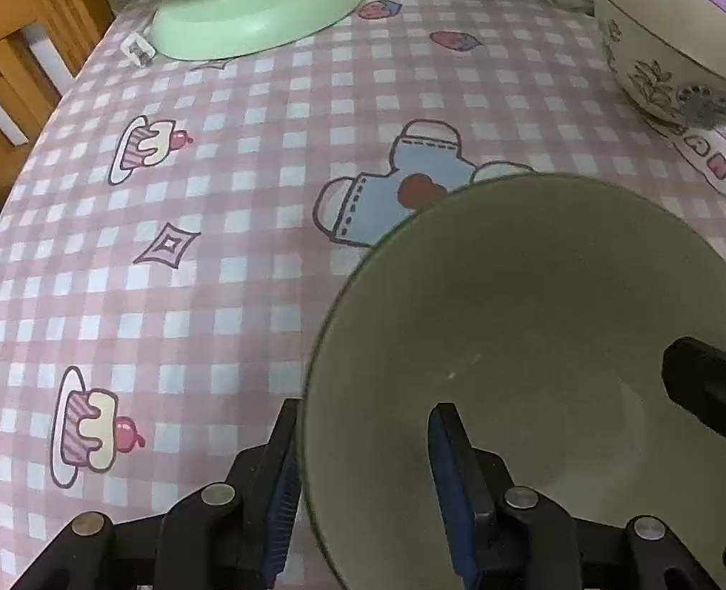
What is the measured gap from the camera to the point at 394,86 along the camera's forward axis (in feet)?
0.730

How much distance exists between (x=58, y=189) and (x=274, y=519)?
0.791 ft

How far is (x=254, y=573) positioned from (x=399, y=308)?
2.77 inches

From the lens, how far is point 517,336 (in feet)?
0.422

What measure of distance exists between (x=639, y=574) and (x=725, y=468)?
6.4cm

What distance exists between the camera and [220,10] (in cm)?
24.5

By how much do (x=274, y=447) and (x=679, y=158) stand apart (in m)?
0.254

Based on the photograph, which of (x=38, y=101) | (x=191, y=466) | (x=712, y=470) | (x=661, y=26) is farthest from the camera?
(x=38, y=101)

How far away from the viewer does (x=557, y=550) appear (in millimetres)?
58

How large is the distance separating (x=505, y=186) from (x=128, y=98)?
0.842 ft

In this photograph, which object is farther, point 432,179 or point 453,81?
point 453,81

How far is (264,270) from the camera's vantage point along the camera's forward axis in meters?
0.180

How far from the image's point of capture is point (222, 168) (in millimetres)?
205

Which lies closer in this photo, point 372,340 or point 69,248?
point 372,340

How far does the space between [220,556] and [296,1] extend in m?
0.302

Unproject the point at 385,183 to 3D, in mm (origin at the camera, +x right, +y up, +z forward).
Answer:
(10, 50, 194)

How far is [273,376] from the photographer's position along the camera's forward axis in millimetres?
161

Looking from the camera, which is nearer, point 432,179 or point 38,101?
point 432,179

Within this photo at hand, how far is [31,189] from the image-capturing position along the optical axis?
21.5 centimetres

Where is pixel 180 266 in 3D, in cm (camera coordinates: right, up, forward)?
(-8.1, 1.3, 18.3)

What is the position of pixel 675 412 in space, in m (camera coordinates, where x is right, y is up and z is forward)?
(0.097, -0.036, 0.107)

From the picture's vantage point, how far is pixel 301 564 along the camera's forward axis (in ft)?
0.431

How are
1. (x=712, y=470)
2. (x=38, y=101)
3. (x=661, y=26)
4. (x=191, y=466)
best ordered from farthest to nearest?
(x=38, y=101) > (x=661, y=26) > (x=191, y=466) > (x=712, y=470)
